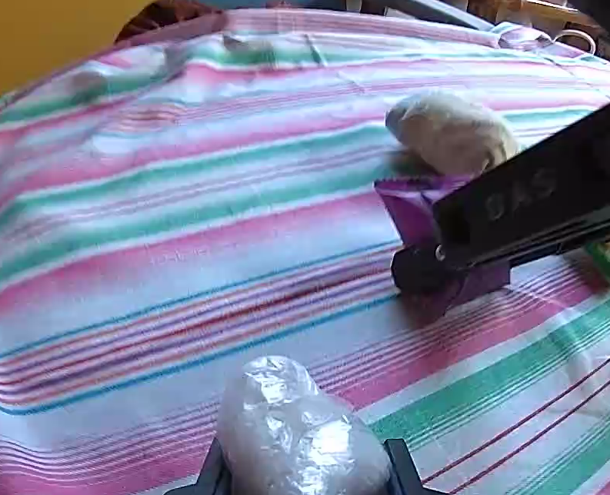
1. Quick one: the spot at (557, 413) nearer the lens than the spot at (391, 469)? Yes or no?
no
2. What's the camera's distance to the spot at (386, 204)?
about 0.190 metres
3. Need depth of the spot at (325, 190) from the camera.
about 0.246 metres
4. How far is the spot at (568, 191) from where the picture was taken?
about 0.089 metres
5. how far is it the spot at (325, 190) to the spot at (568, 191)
about 0.164 metres
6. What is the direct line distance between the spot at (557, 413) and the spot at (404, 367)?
about 0.061 metres
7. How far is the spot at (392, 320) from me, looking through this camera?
about 0.179 metres
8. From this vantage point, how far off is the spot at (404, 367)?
about 0.161 metres
